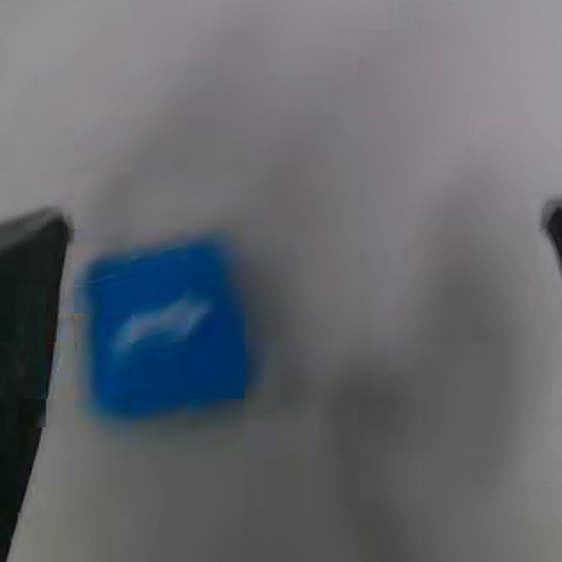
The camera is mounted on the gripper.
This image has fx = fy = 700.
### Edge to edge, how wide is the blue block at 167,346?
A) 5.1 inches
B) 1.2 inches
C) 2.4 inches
B

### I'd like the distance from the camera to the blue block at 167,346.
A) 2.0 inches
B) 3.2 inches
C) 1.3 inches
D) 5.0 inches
D

